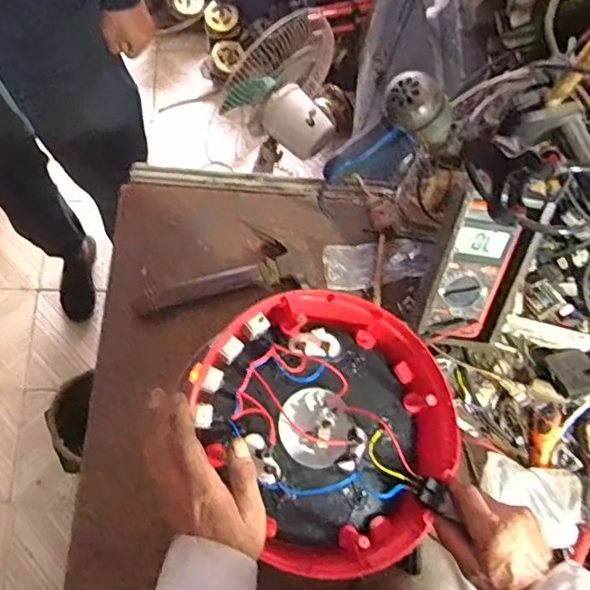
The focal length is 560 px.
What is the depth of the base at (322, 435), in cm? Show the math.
Endpoints: (264, 298), (401, 563)
Real span ≈ 29.5 cm
Span in pixels = sqrt((401 - 264)^2 + (563 - 298)^2) = 298 px
Distance = focal length * real span / span in pixels = 560 * 29.5 / 298 = 55.4 cm
